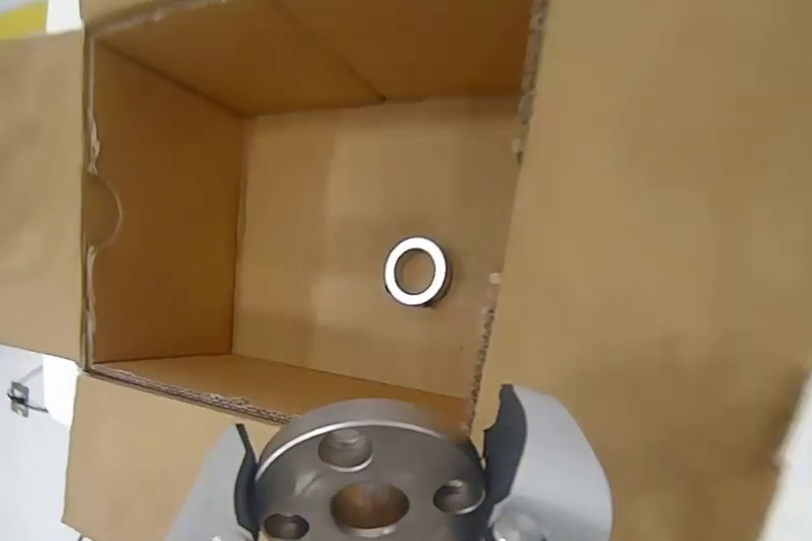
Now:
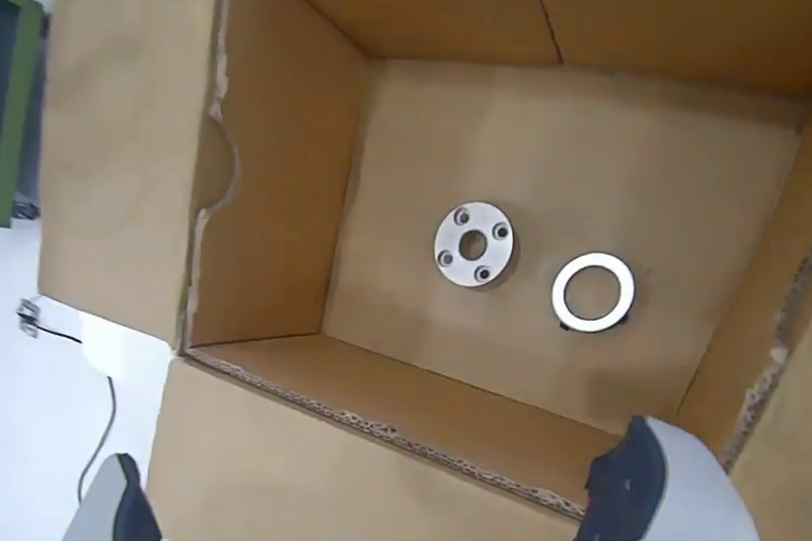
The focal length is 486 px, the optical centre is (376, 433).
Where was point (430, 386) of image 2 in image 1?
[315, 380]
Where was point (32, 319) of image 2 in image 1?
[23, 399]
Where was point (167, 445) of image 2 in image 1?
[80, 459]
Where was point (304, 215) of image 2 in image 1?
[201, 252]
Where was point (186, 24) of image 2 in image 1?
[67, 107]
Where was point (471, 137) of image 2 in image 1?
[328, 168]
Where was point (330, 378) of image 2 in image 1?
[215, 377]
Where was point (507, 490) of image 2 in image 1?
hidden
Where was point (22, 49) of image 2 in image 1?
out of view
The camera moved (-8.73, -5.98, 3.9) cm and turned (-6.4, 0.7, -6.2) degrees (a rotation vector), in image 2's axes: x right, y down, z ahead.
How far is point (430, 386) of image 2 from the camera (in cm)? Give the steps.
Match in image 1: (315, 380)
Lens distortion: small
With the camera's turn undone = (315, 380) rotated by (6.4, -0.7, 6.2) degrees = (317, 317)
Disparity in x = 317 - 430 = -113 px
Pixels from centre = 317 - 376 = -59 px
Depth = (focal length * move right - pixels from centre * move ahead) / disparity = (486 * (-8.73) - (-59) * 3.9) / (-113) = (-4242.78 - (-230.1)) / (-113) = -4012.68 / (-113) = 35.5 cm
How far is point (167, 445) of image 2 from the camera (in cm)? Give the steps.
Match in image 1: (80, 459)
Lens distortion: small
With the camera's turn undone = (80, 459) rotated by (6.4, -0.7, 6.2) degrees = (72, 372)
Disparity in x = 72 - 167 = -95 px
Pixels from centre = 72 - 376 = -304 px
Depth = (focal length * move right - pixels from centre * move ahead) / disparity = (486 * (-8.73) - (-304) * 3.9) / (-95) = (-4242.78 - (-1185.6)) / (-95) = -3057.18 / (-95) = 32.2 cm
